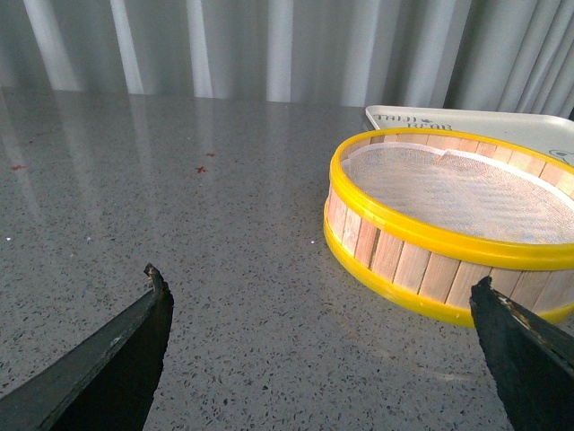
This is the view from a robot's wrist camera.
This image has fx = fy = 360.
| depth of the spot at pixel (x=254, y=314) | 9 inches |
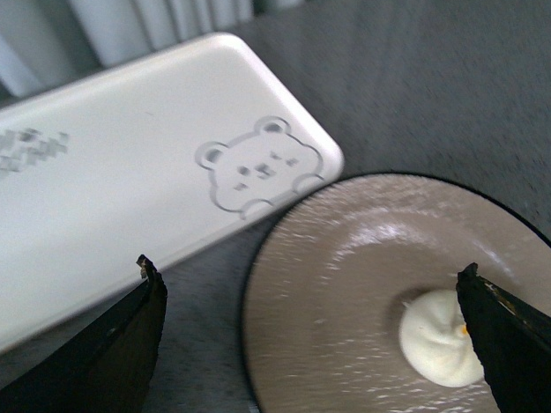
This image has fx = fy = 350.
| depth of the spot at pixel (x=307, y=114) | 15 inches |
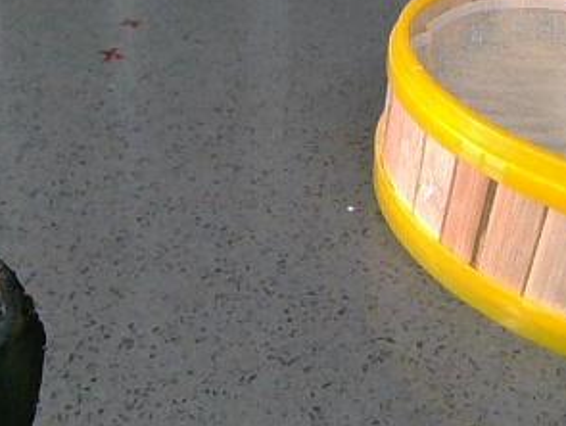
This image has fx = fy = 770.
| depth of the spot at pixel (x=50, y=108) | 15 inches |
